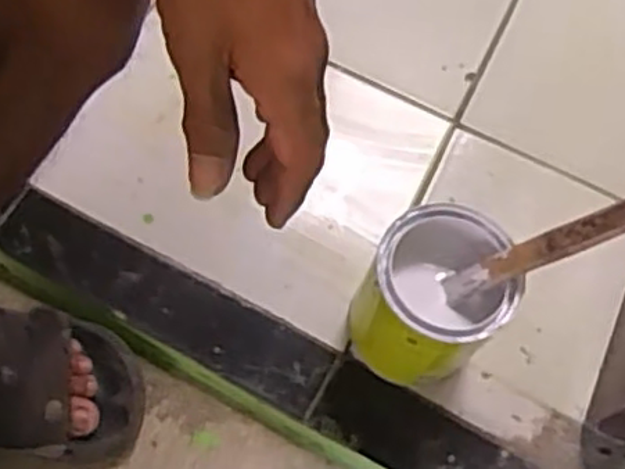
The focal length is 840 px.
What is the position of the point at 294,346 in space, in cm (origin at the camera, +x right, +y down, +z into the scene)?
(-1.5, 9.1, 68.5)

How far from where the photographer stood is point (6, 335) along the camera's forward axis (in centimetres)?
63.0

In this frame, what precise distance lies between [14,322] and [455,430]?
35.6 cm

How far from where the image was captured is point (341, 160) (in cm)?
76.3

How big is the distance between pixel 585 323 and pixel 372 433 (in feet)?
0.718

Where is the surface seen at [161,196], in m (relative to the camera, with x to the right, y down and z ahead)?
(-0.132, -0.033, 0.731)

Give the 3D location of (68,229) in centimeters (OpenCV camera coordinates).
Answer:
(-20.7, -0.4, 70.7)

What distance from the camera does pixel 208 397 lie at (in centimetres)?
68.4

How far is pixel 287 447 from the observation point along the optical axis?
2.229 ft

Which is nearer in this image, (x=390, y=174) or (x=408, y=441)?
(x=408, y=441)

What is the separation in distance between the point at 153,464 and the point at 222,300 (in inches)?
5.57

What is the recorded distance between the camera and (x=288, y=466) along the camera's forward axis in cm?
67.4

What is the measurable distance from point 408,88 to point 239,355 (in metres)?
0.307

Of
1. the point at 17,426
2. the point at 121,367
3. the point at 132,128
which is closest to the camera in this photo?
the point at 17,426

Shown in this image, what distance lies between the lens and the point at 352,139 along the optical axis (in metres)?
0.775

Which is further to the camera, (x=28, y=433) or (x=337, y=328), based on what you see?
(x=337, y=328)

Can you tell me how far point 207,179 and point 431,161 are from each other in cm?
45.3

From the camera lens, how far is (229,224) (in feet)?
2.388

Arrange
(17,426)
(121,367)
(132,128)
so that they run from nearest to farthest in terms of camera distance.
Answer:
(17,426)
(121,367)
(132,128)

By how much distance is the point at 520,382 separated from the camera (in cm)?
70.0

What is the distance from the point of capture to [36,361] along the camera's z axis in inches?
24.72

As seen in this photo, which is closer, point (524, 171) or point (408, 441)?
point (408, 441)

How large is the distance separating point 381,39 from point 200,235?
0.274m
